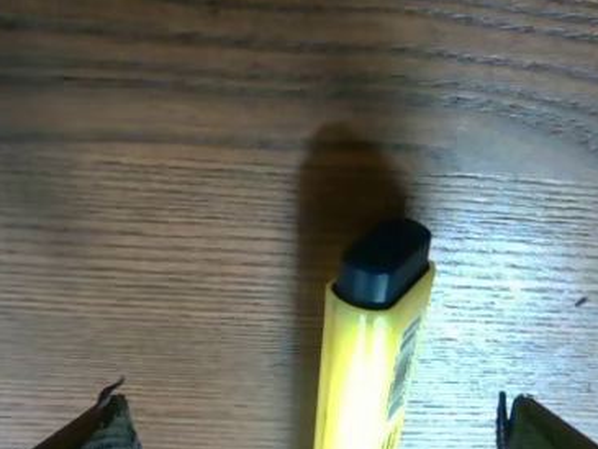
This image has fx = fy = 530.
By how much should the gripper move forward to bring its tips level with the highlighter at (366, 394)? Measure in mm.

9

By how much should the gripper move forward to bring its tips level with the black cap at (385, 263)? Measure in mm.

13

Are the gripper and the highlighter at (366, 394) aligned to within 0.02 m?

yes

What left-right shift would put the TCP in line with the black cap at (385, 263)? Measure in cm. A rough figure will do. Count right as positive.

1

